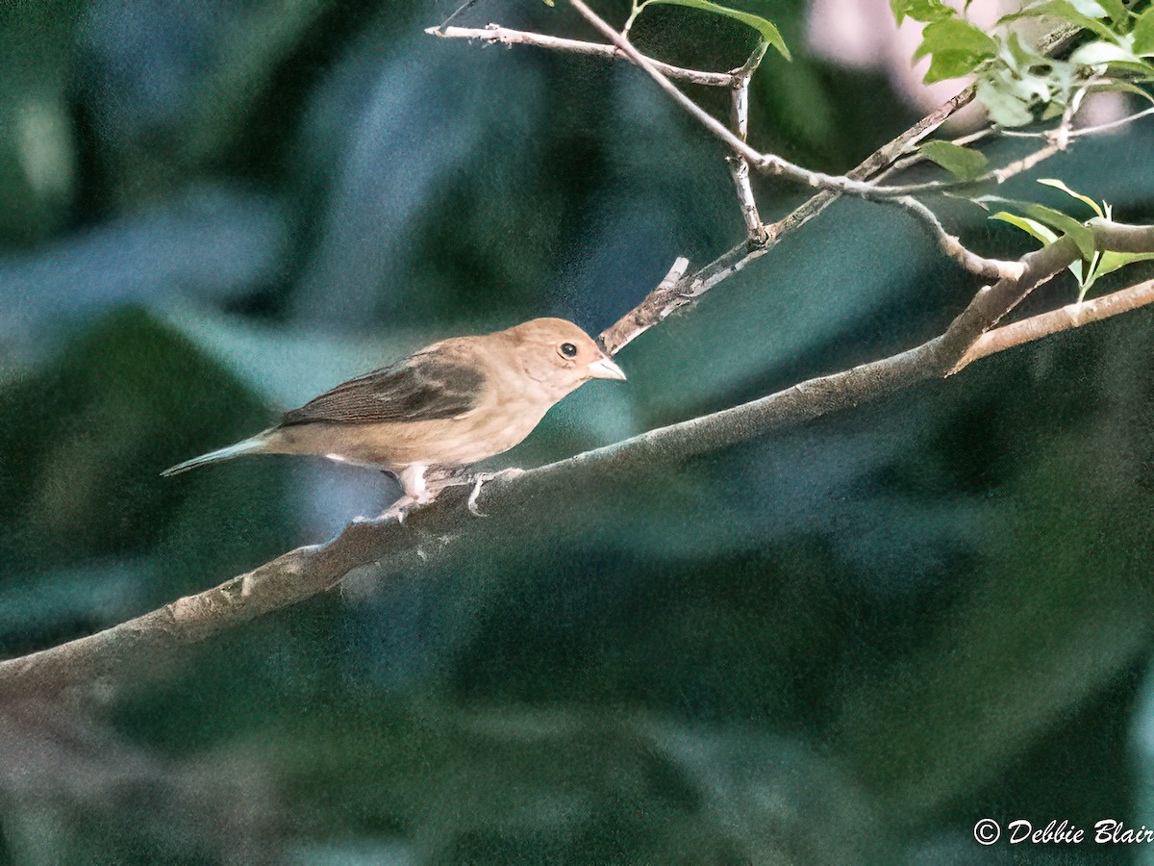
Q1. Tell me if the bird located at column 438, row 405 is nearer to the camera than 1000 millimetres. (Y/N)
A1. Y.

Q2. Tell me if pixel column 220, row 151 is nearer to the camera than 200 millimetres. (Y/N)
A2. N.

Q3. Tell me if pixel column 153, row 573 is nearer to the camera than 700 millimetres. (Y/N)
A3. Y.

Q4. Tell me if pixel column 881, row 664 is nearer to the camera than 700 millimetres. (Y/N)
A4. Y.

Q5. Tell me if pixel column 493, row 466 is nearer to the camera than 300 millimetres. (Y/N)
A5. N.

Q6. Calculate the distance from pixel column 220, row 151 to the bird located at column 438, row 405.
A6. 0.09 metres.

